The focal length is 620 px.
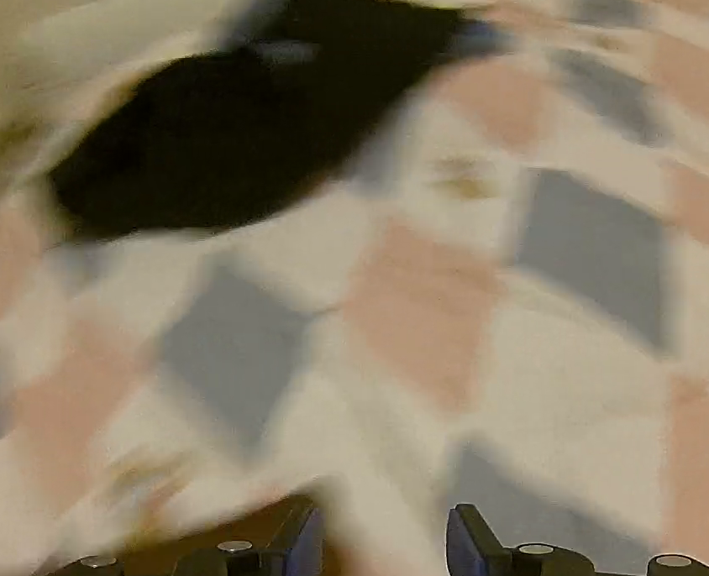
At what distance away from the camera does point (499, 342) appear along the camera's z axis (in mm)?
378

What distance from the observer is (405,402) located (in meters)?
0.350

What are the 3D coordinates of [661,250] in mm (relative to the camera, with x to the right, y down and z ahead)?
(221, -33, 418)

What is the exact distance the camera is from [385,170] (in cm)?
54.6

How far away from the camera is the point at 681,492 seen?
264 mm

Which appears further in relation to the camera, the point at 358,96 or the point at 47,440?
the point at 358,96

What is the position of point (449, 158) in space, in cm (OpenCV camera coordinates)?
(8.3, -11.6, 54.7)

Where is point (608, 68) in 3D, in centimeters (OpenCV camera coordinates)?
(28.1, -25.7, 64.2)

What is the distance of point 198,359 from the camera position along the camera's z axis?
406 mm

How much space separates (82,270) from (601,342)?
1.413 feet

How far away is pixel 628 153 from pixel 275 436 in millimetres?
396

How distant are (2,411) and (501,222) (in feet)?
1.327

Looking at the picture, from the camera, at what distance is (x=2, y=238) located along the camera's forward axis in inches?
24.20

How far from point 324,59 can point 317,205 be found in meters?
0.140

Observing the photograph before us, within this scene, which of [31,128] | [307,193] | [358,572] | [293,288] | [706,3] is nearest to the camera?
[358,572]

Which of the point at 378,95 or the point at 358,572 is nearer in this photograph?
the point at 358,572

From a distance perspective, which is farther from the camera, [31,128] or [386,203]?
[31,128]

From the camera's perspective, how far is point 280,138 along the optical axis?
512 millimetres

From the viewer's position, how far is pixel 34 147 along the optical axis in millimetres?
775

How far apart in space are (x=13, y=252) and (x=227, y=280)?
293mm

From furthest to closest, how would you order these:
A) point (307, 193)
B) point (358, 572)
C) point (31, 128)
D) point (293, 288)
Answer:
point (31, 128), point (307, 193), point (293, 288), point (358, 572)

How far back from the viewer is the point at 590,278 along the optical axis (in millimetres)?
409

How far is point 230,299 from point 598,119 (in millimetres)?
387
